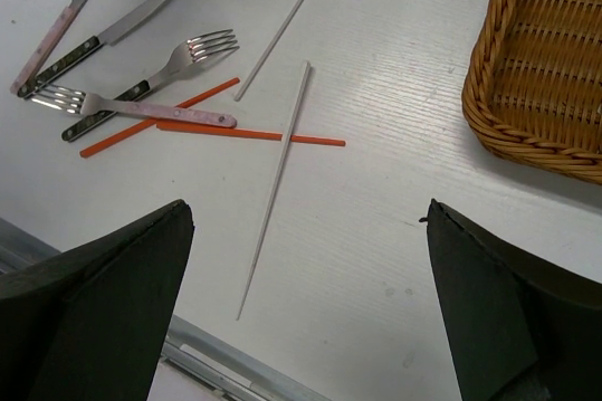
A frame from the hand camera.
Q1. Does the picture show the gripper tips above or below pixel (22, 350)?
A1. Above

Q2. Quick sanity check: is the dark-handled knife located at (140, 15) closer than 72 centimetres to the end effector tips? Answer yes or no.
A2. Yes

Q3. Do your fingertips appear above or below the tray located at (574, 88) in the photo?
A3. Below

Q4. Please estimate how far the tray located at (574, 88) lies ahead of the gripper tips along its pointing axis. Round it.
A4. 17 centimetres

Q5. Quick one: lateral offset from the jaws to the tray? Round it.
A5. Right 19 centimetres

